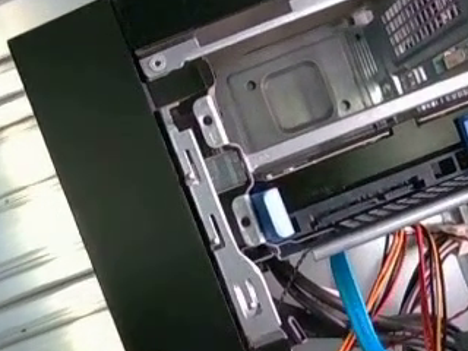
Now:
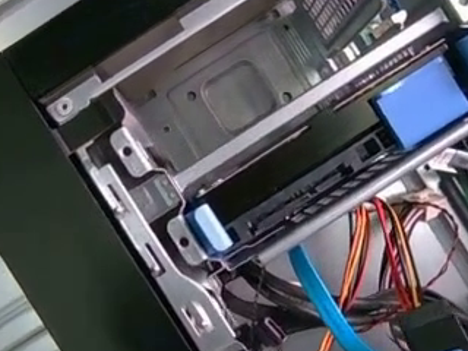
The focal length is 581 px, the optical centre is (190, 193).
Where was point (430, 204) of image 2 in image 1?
[467, 238]
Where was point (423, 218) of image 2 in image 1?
[455, 252]
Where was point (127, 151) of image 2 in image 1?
[208, 120]
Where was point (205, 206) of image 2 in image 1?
[274, 191]
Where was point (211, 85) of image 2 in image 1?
[271, 79]
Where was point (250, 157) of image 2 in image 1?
[324, 152]
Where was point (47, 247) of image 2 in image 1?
[114, 198]
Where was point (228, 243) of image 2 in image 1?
[290, 231]
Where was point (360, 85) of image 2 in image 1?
[448, 103]
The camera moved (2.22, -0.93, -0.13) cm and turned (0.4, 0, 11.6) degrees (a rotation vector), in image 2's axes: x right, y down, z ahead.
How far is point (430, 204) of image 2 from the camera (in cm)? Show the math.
Match in image 1: (467, 238)
Lens distortion: small
Without the rotation = (467, 238) rotated by (-0.4, 0, -11.6) degrees = (471, 185)
Parallax in x = 471 − 430 = 41 px
Pixels from centre = 471 − 190 = 281 px
Depth = (focal length × move right − pixels from centre × move ahead) ÷ parallax = (581 × 2.22 − 281 × (-0.13)) ÷ 41 = (1289.82 − (-36.53)) ÷ 41 = 1326.35 ÷ 41 = 32.3 cm
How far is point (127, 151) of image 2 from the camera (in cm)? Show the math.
Match in image 1: (208, 120)
Lens distortion: small
Without the rotation = (208, 120) rotated by (-0.4, 0, -11.6) degrees = (193, 122)
Parallax in x = 193 − 127 = 66 px
Pixels from centre = 193 − 190 = 3 px
Depth = (focal length × move right − pixels from centre × move ahead) ÷ parallax = (581 × 2.22 − 3 × (-0.13)) ÷ 66 = (1289.82 − (-0.39)) ÷ 66 = 1290.21 ÷ 66 = 19.5 cm
